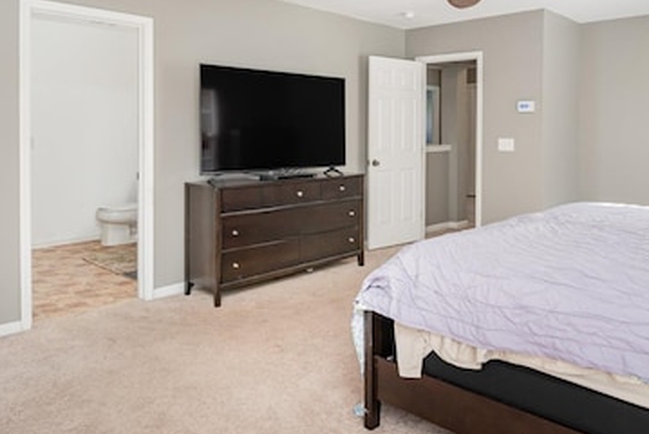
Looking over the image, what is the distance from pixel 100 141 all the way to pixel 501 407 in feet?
19.5

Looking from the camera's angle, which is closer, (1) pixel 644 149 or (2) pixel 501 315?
(2) pixel 501 315

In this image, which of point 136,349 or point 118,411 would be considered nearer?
point 118,411

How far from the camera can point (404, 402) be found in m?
2.29

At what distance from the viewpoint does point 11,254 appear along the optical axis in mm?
3817

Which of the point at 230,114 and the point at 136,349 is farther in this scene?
the point at 230,114

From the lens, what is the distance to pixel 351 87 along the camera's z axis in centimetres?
549

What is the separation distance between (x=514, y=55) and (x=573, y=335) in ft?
13.1

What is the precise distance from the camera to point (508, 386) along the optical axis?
193 centimetres

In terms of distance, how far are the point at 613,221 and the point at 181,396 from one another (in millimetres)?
2393

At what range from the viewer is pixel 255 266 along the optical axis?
4.41m

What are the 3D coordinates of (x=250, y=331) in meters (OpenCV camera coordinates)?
(-0.44, 0.71, 3.65)

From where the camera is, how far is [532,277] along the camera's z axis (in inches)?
73.6

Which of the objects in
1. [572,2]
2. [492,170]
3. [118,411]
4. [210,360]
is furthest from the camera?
[492,170]

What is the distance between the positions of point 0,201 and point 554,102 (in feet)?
14.9

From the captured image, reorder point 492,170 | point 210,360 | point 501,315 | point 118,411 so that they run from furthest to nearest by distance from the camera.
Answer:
point 492,170 → point 210,360 → point 118,411 → point 501,315

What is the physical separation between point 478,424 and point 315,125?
344cm

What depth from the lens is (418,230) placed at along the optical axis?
20.1 ft

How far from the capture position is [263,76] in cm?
457

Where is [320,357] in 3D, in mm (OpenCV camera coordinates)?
(5, 774, 3173)

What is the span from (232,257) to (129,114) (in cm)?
339

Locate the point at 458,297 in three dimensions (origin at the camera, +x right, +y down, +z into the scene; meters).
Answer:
(0.51, 0.30, 1.99)

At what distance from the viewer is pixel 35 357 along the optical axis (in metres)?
3.48
